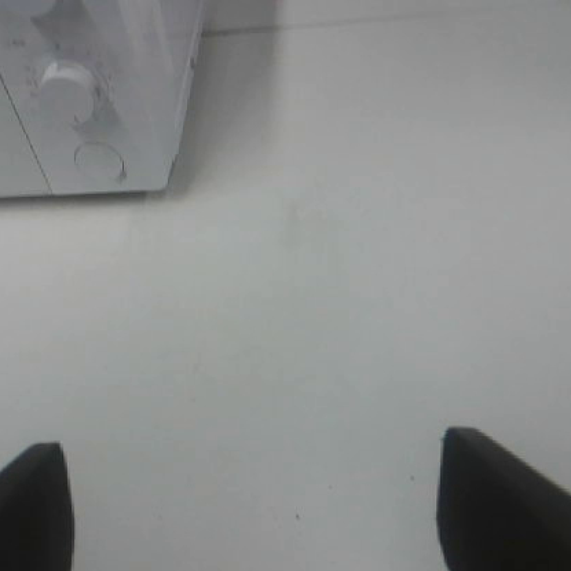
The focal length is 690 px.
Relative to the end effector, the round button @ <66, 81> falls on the left.
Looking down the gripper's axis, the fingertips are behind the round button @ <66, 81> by 365 mm.
